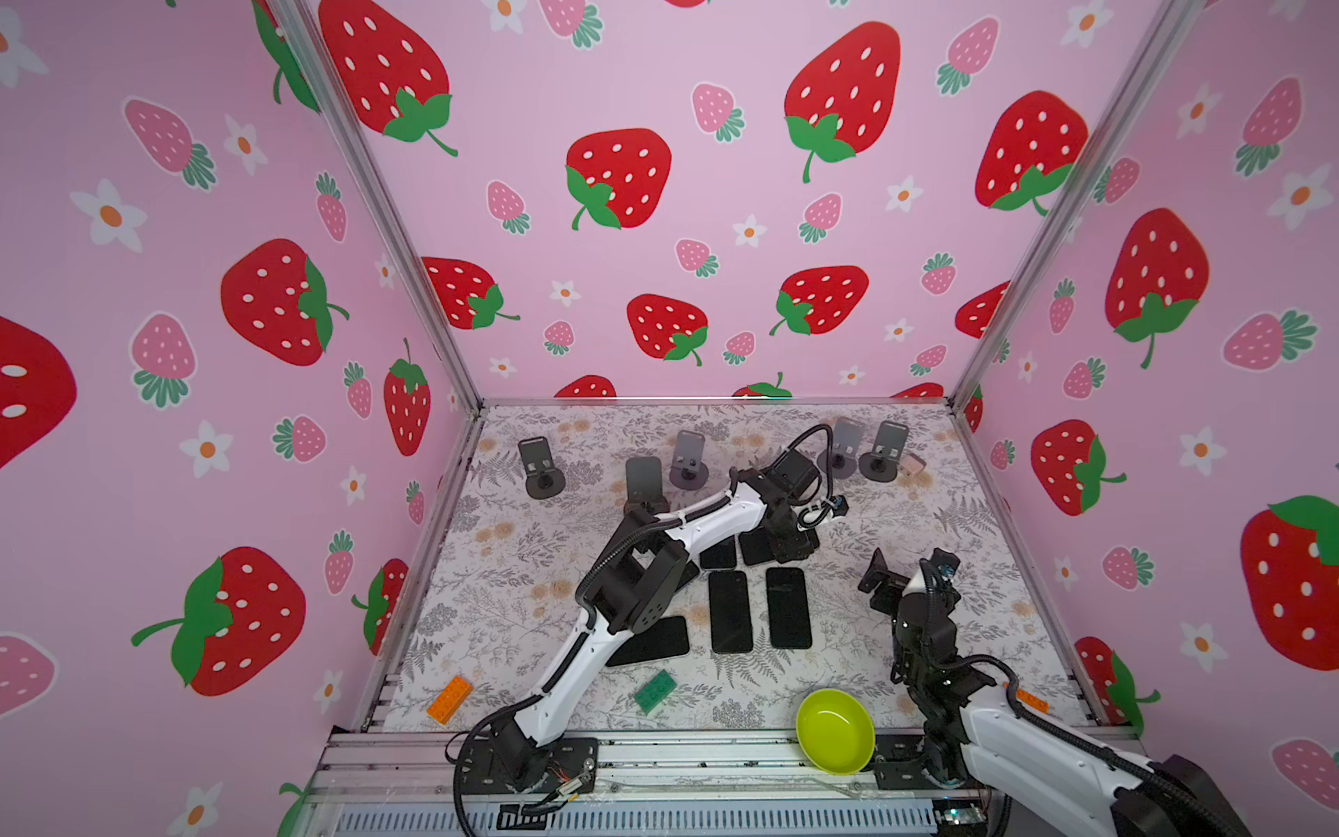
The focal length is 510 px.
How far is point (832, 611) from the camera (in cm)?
90.7
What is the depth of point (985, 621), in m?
0.89
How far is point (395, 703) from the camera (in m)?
0.81
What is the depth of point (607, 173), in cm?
87.8
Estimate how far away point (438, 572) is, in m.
0.96
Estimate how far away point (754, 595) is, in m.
0.93
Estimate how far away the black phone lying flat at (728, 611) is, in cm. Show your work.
Actual size ~ 14.4 cm
Opposite edges: (726, 570), (731, 652)
Apparent size = sqrt((731 - 726)**2 + (652 - 570)**2) = 82 px
Depth = focal length * actual size / apparent size = 510 * 14.4 / 82 = 89.6 cm
